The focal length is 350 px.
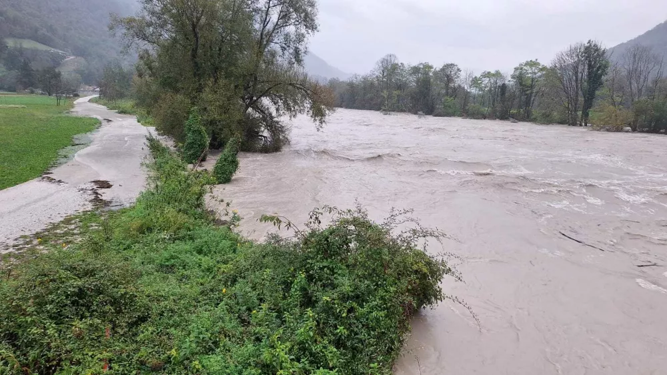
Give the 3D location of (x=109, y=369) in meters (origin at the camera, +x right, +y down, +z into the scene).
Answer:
(-2.22, 1.80, 3.45)

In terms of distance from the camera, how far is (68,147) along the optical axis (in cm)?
1941

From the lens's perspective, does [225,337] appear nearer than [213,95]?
Yes

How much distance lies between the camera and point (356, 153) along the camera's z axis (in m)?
21.3

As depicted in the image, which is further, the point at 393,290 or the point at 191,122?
the point at 191,122

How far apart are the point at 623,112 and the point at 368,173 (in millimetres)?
27341

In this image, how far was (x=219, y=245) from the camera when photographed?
718 cm

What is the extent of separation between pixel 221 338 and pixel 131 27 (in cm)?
2383

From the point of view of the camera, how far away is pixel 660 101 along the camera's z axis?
96.0ft

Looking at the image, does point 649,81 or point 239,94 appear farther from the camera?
point 649,81

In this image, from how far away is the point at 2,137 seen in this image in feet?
63.1

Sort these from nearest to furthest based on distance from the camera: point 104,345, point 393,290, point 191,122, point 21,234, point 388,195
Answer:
1. point 104,345
2. point 393,290
3. point 21,234
4. point 388,195
5. point 191,122

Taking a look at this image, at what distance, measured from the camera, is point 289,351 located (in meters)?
3.85

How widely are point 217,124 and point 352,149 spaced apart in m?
8.49

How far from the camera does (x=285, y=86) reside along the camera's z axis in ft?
69.3

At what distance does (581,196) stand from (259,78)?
1747 cm

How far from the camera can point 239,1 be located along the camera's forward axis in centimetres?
2064

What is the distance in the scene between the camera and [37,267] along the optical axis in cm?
445

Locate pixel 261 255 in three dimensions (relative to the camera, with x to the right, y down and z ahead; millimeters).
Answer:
(-1192, 1126, 5750)

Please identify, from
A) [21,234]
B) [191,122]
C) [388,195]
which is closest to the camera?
[21,234]

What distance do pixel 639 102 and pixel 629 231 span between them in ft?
93.8

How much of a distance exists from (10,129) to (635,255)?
31.3 m

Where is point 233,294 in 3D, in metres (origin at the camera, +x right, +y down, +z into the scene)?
(-1.46, 1.57, 5.11)
